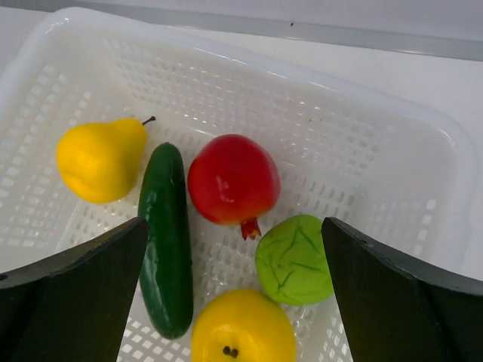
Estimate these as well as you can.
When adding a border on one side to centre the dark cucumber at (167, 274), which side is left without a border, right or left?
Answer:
Right.
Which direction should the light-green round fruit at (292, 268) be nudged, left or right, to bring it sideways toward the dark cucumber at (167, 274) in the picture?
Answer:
Left.
